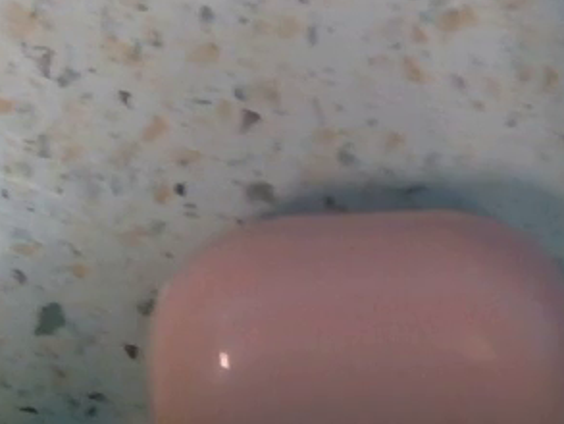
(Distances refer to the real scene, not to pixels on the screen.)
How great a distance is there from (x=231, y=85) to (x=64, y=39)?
0.019m

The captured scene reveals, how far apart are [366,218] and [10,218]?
0.040 m

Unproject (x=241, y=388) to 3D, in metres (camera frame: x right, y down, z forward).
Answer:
(-0.004, 0.016, 0.069)

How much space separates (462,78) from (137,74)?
36mm

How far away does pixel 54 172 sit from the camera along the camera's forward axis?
0.085 meters

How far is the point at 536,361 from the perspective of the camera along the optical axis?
68mm

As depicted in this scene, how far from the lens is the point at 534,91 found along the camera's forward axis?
8.4 centimetres

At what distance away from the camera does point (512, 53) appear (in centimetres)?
8.3

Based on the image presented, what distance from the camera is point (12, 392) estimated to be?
0.090 meters

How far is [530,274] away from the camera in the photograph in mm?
71

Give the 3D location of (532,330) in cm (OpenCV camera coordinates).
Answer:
(2.3, 1.1, 6.8)

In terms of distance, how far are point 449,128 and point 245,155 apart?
0.023m

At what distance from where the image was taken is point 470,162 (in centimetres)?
8.5

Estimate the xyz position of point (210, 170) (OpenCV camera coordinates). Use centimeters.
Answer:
(-0.8, -0.5, 8.5)

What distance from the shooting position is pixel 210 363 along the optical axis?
7.0 centimetres

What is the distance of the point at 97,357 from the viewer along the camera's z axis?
89 millimetres
